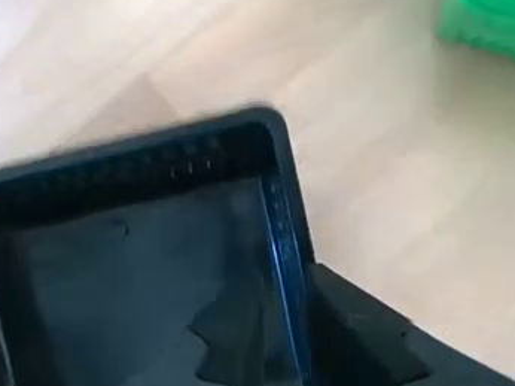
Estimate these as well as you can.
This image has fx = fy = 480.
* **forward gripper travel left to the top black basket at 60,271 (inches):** 3.8
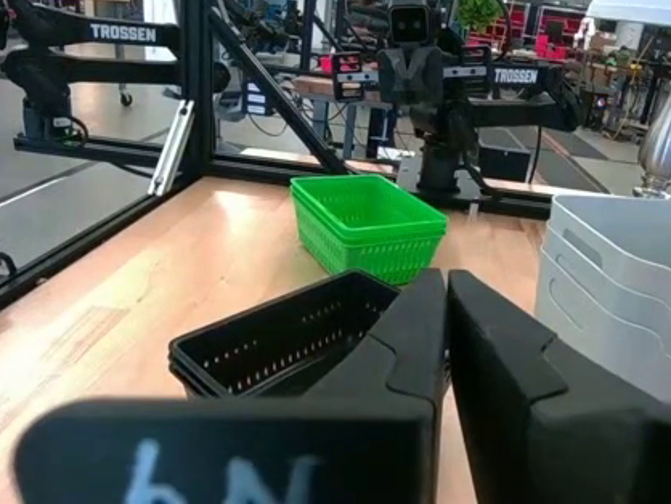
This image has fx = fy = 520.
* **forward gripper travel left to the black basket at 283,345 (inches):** 8.0
